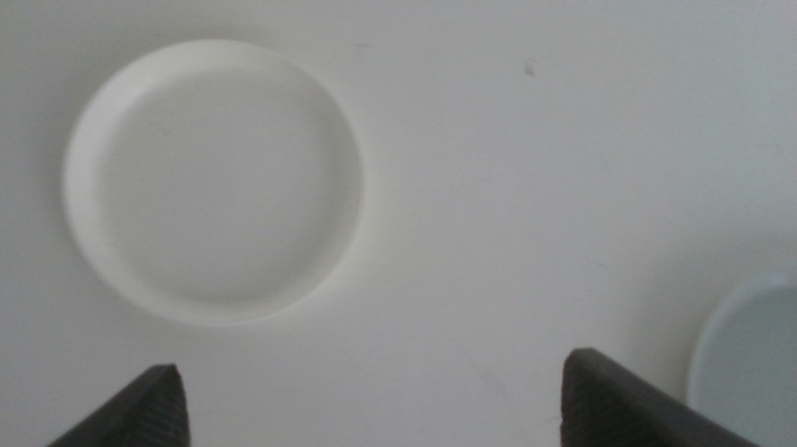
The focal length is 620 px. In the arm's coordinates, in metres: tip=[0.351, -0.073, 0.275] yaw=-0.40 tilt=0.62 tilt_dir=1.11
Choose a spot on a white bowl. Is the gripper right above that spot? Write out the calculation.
White bowl: pixel (212, 177)
Where the gripper would land: (356, 404)
Gap right in the picture ≈ -0.088 m
Gap up in the picture ≈ 0.142 m
Picture right, in the arm's axes = (cos(yaw), sin(yaw)) = (cos(-0.40), sin(-0.40)) = (0.921, -0.389)
Picture up, in the arm's axes = (-sin(yaw), cos(yaw)) = (0.389, 0.921)
Move = gap right × picture right + gap up × picture up = -0.088 × (0.921, -0.389) + 0.142 × (0.389, 0.921) = (-0.026, 0.165) m
New position = tip + move = (0.351, -0.073) + (-0.026, 0.165) = (0.325, 0.092) m
Length of the move = √((-0.026)² + 0.165²) = 0.167 m
Lined up (within 0.02 m)? 0.167 ≥ 0.02, so no
